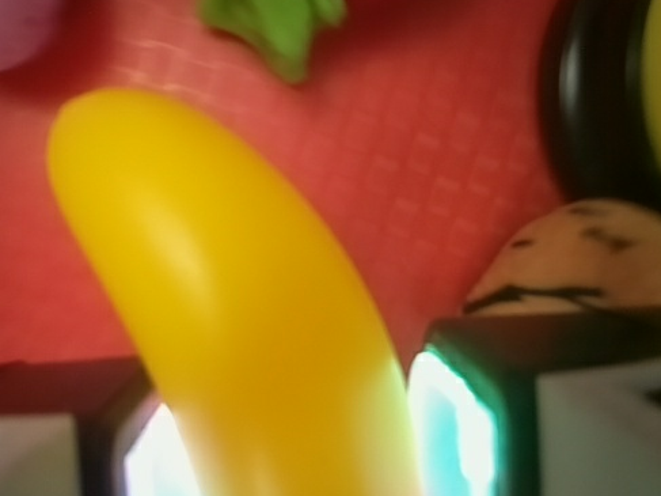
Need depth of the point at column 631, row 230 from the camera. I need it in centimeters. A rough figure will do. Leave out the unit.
9

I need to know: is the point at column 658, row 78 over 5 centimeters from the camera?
yes

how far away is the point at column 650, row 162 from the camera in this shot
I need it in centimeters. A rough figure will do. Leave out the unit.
9

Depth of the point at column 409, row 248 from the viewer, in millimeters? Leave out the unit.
114

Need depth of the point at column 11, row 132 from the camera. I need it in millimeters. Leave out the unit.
98

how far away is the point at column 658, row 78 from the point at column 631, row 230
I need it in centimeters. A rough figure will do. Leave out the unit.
3

